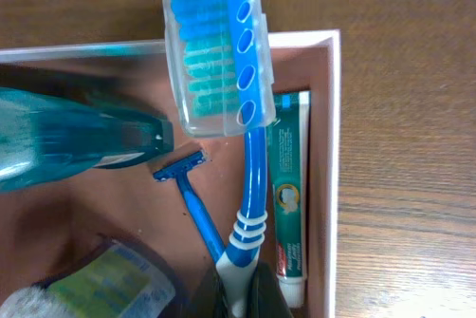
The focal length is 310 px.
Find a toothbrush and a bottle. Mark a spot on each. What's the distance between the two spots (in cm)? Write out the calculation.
Toothbrush: at (218, 46), depth: about 9.5 cm
Bottle: at (13, 139), depth: about 10.5 cm
Gap across the image: about 7.6 cm
Depth gap = 10.5 - 9.5 = 1.0 cm
Straight-line distance = sqrt(gap across the image^2 + depth gap^2) = sqrt(7.6^2 + 1.0^2) = 7.7 cm
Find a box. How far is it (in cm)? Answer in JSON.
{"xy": [26, 231], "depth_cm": 20.6}
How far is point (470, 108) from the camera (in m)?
0.203
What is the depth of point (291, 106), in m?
0.207
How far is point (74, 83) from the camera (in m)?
0.218
